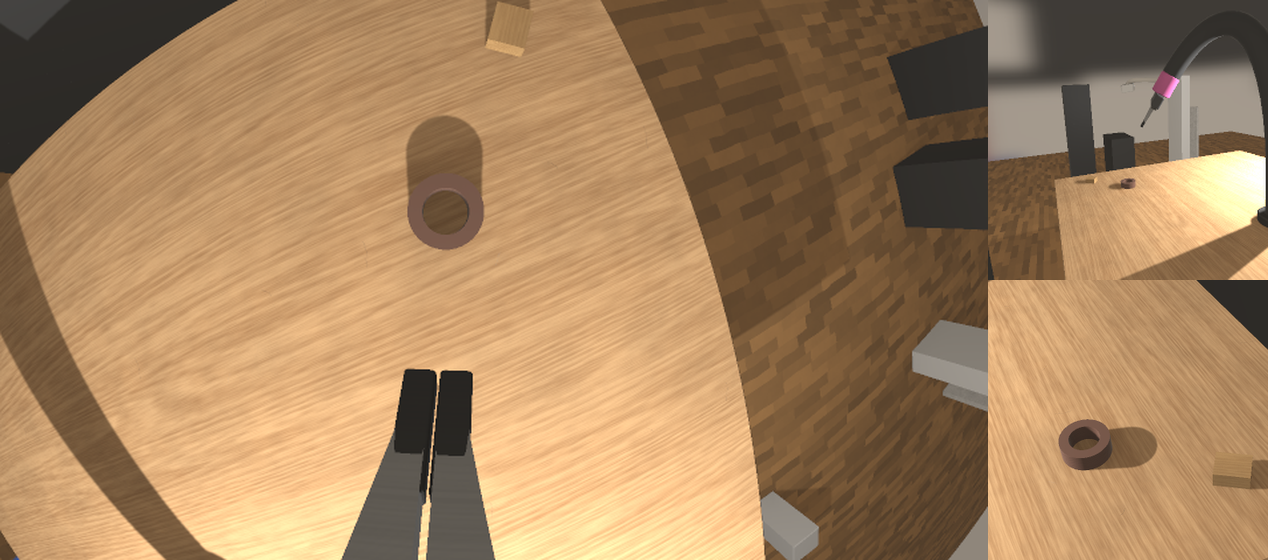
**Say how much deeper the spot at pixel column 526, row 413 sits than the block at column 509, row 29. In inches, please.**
2

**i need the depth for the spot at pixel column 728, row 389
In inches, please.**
14

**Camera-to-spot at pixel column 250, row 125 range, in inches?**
11

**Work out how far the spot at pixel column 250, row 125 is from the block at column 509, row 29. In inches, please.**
8

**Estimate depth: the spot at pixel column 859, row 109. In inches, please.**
53

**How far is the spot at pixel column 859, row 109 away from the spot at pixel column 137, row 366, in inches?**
90

